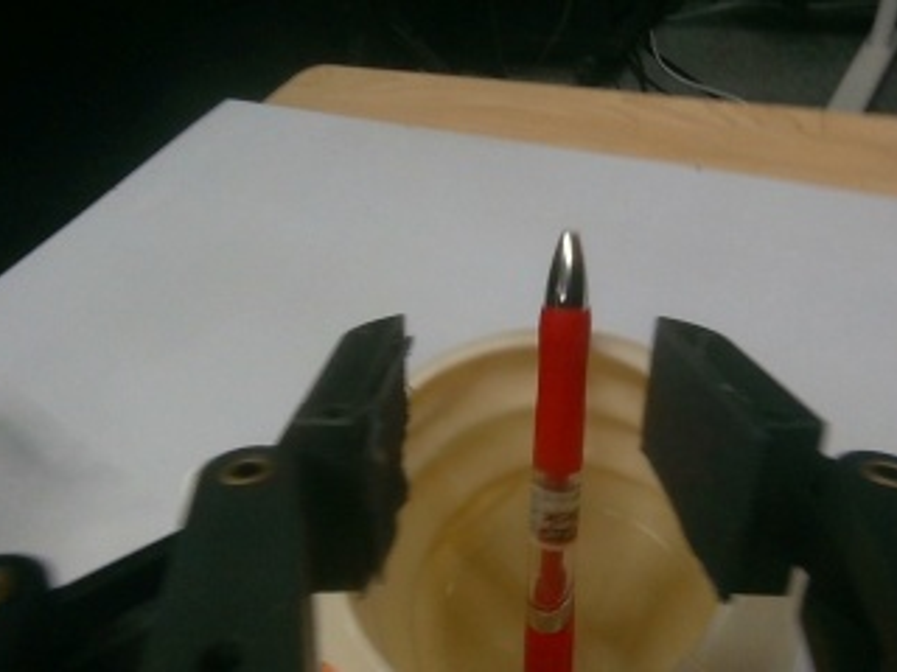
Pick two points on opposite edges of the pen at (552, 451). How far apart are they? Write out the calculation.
Real size ≈ 1.1 cm
Edge pixels: (533, 451), (581, 453)
Apparent size = √((581 - 533)² + (453 - 451)²) = 48 px
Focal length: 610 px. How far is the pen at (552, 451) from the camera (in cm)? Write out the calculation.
Distance = focal length × real size / apparent size = 610 × 1.1 / 48 = 14.0 cm
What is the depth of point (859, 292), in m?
0.251
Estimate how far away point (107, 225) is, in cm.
42.4
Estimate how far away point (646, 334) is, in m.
0.262
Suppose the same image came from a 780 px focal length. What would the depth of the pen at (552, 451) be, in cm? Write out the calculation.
Distance = focal length × real size / apparent size = 780 × 1.1 / 48 = 17.9 cm
